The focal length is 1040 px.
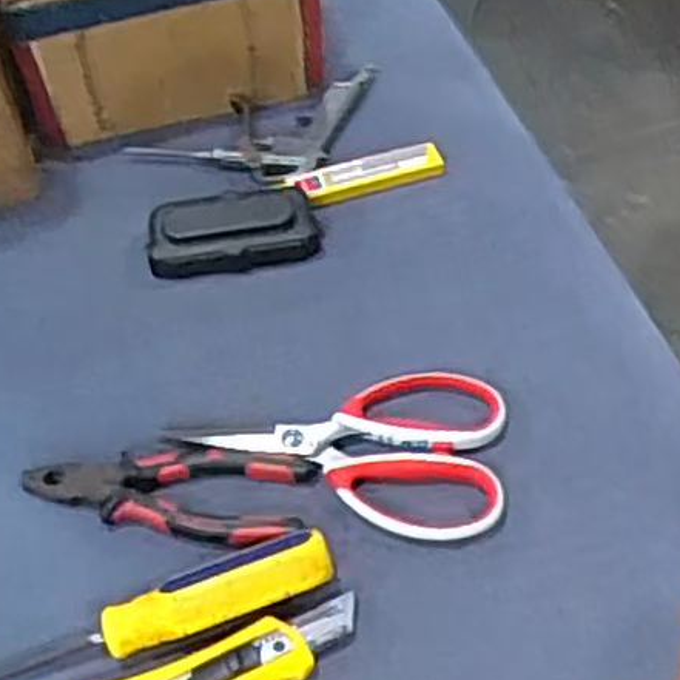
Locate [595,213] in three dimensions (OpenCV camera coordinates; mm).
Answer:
(424, -209, 1704)

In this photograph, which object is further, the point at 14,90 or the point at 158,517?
the point at 14,90

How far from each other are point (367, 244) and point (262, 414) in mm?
140

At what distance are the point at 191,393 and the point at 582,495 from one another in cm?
22.8

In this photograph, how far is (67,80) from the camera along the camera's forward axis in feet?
2.30

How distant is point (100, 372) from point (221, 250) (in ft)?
0.35

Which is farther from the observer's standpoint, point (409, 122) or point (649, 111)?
point (649, 111)

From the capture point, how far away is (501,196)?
2.323ft

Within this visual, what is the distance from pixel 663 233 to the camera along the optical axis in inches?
65.39

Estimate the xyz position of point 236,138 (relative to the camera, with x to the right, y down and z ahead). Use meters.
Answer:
(-0.074, -0.144, 0.736)

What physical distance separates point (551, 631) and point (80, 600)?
0.23 metres

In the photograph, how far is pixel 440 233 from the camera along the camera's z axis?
0.68 m

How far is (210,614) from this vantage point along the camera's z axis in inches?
20.11

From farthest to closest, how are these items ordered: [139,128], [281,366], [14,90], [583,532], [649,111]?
[649,111] → [139,128] → [14,90] → [281,366] → [583,532]

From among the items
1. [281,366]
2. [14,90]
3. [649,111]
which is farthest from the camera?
[649,111]

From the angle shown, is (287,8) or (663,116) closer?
(287,8)

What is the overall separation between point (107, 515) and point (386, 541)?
148mm

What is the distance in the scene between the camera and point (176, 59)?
2.347ft

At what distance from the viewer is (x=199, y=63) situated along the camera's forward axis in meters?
0.72

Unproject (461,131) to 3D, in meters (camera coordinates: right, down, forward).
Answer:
(0.089, -0.152, 0.751)

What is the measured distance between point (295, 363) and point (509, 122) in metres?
0.28

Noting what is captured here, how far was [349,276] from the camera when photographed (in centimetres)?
65.0

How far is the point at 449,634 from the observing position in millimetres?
518
